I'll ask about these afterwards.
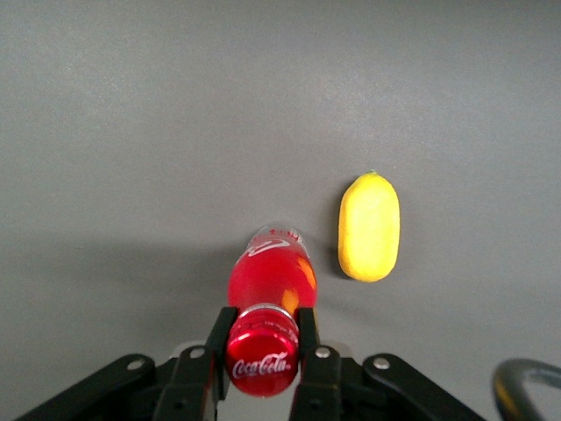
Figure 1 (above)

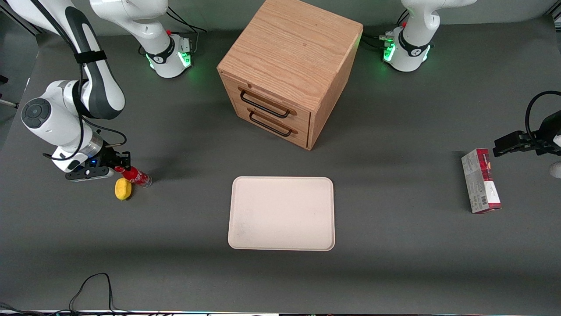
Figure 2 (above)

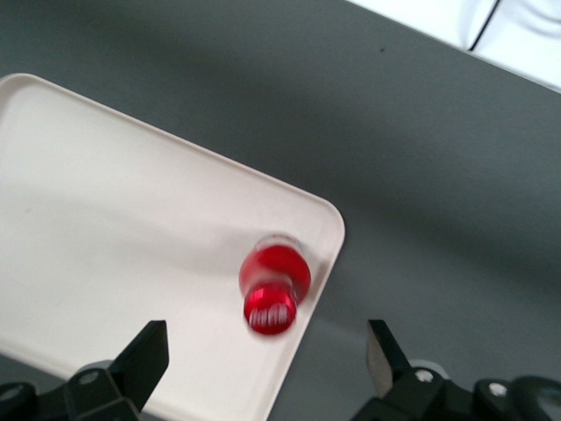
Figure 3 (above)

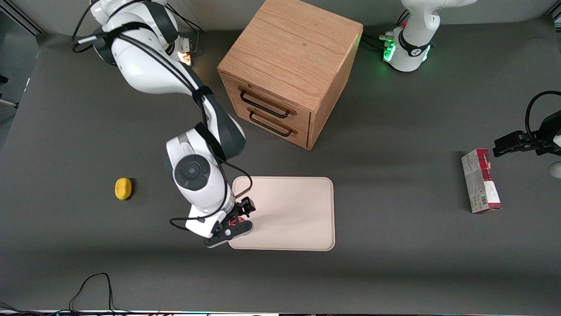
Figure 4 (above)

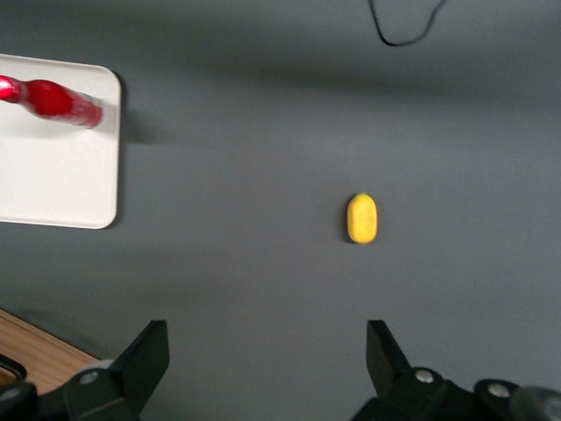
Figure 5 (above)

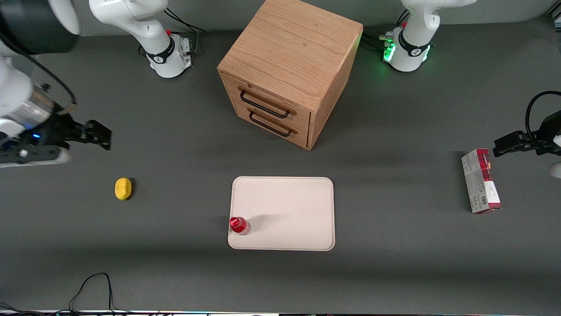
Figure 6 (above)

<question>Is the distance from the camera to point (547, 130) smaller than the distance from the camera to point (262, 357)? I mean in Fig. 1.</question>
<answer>Nope</answer>
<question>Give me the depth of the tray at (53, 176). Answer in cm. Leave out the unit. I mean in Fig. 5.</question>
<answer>56.7</answer>
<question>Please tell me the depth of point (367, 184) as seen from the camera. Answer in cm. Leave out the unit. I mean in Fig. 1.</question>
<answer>26.2</answer>
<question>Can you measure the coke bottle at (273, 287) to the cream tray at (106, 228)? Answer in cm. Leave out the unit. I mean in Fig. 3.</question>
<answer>24.4</answer>
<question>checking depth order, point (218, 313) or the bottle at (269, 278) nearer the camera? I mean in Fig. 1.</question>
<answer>bottle at (269, 278)</answer>
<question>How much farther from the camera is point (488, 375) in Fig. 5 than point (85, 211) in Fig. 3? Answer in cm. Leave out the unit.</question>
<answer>34.6</answer>
